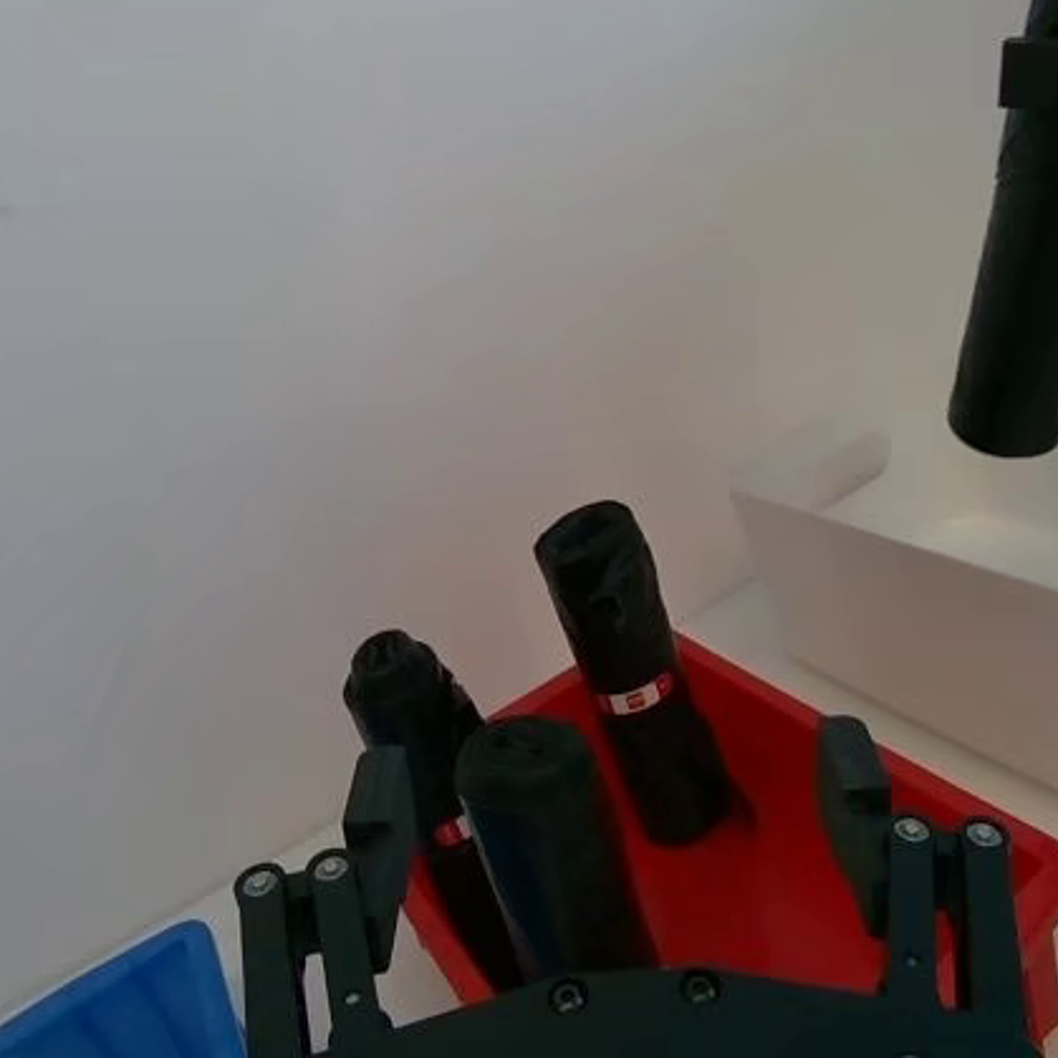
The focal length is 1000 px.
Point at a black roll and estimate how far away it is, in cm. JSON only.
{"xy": [594, 554], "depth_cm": 39.1}
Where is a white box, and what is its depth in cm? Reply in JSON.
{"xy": [1041, 609], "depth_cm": 37.1}
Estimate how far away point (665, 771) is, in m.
0.43
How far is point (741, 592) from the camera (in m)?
0.64
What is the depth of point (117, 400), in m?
0.45
